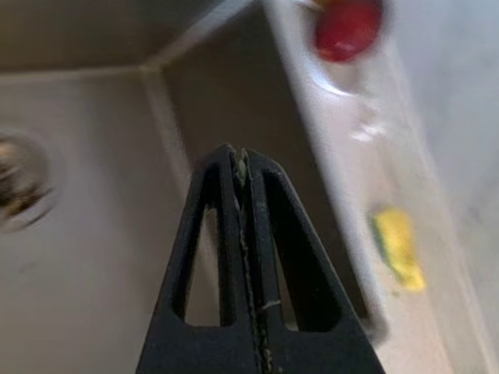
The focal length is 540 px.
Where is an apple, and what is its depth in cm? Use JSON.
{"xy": [354, 13], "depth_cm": 54.5}
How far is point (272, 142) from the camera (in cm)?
59.5
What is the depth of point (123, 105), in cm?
70.3
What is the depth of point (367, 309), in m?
0.533
